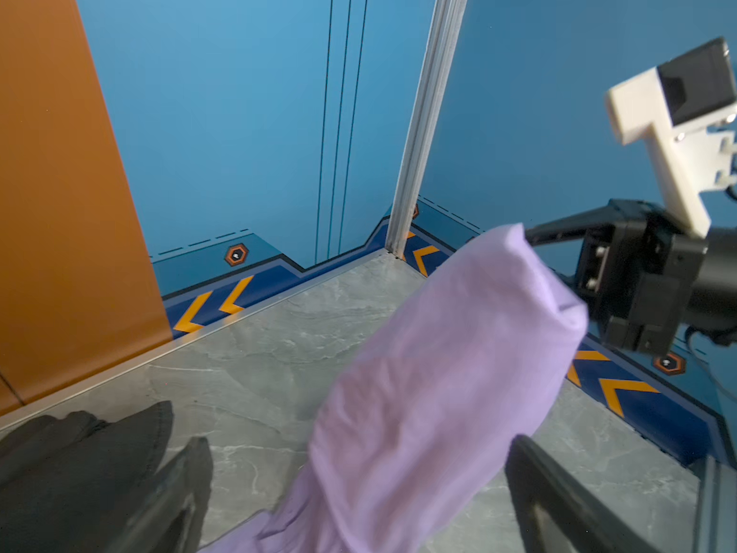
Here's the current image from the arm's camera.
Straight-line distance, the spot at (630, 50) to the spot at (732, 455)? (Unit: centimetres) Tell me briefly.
Just about 64.9 cm.

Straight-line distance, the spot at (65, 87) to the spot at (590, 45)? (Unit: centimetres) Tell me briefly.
Just about 72.2 cm.

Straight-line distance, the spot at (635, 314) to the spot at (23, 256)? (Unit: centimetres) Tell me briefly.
Just about 60.1 cm.

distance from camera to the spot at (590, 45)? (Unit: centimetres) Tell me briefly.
51.2 cm.

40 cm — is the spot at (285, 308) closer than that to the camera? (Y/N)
N.

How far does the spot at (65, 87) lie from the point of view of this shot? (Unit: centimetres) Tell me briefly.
Close to 33.4 cm.

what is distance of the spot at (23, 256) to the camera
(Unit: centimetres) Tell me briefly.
37.8 cm, roughly.

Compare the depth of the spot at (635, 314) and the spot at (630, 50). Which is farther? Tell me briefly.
It's the spot at (630, 50).

